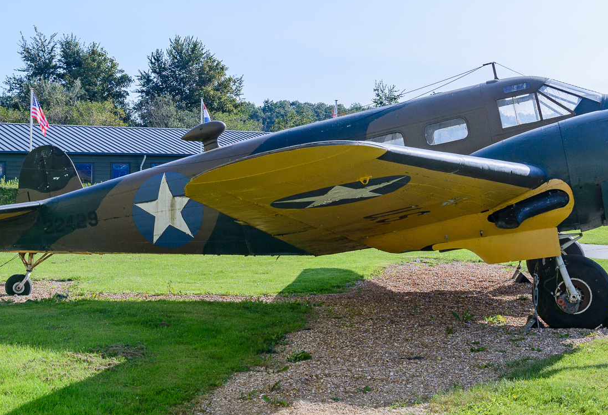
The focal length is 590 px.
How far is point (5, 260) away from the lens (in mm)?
16492

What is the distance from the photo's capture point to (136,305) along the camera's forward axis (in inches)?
371

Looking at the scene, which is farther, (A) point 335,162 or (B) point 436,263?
(B) point 436,263

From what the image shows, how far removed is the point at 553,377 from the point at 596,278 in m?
2.44

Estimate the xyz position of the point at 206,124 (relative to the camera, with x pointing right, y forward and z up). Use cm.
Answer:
(-164, 973, 139)

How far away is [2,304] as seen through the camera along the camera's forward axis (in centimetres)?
964

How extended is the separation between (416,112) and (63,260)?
11580mm

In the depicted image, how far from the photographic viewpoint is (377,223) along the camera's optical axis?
23.8 feet

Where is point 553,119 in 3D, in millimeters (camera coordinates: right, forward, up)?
(3527, 8343, 1249)

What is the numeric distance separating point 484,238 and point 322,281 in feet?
16.7

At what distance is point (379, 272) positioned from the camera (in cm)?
1339

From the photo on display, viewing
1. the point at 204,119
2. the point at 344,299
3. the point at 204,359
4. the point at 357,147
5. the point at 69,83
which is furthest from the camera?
the point at 69,83

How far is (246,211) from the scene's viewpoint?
6.05 metres

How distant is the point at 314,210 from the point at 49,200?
617cm

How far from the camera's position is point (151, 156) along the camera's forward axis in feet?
104

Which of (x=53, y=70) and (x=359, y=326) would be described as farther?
(x=53, y=70)

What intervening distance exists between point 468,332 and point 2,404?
5236 millimetres

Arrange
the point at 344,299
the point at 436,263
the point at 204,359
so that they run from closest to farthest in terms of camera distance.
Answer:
the point at 204,359, the point at 344,299, the point at 436,263

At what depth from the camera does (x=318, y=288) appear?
11189 mm

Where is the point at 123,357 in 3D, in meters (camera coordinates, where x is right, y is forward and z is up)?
(-1.95, 6.43, -1.61)

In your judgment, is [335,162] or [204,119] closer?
[335,162]

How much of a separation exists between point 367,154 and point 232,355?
121 inches

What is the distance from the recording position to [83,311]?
8.96m
